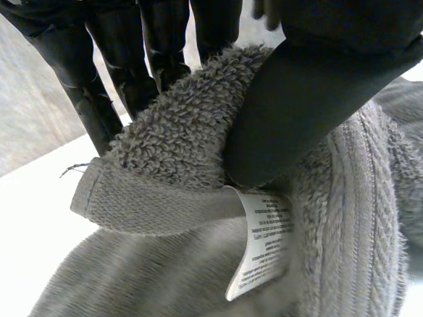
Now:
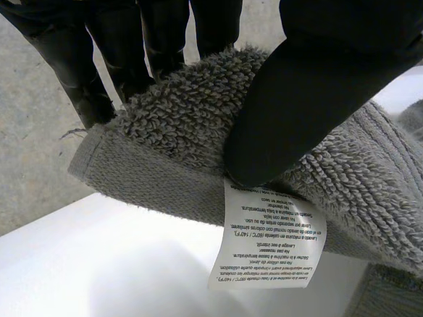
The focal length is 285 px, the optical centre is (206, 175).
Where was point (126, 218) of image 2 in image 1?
[14, 208]
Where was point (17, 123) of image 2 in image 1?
out of view
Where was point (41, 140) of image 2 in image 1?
out of view
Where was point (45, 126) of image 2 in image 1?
out of view
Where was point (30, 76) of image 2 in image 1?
out of view
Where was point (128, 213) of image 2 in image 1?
[17, 203]
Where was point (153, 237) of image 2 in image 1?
[38, 221]
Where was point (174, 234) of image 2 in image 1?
[58, 215]
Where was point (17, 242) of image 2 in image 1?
out of view
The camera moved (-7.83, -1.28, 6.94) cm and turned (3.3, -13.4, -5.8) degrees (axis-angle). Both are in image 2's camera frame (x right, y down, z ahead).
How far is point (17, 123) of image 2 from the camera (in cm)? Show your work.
Same point in image 1: out of view, so can't triangulate
Depth by eye ≈ 50.7 cm
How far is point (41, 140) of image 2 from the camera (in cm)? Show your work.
Same point in image 1: out of view, so can't triangulate
Depth by eye ≈ 53.0 cm
